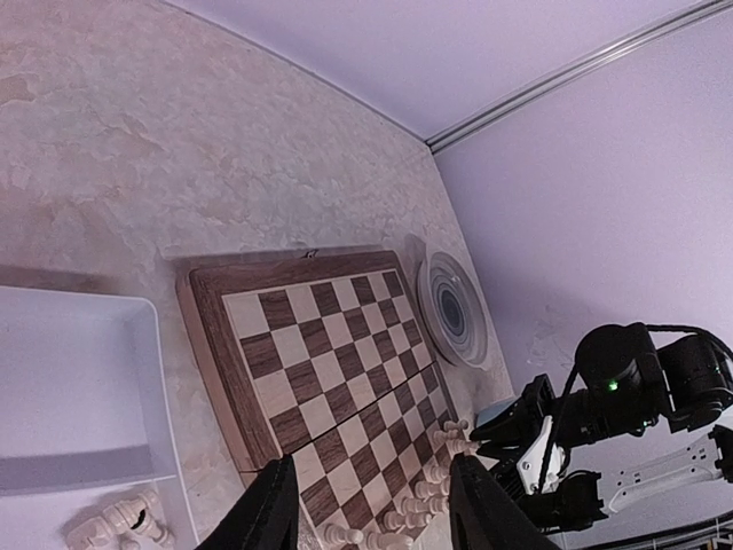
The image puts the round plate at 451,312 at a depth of 60.7 centimeters.
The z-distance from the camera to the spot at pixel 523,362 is 79.7 centimeters.
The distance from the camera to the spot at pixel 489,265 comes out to 85.5 centimeters.
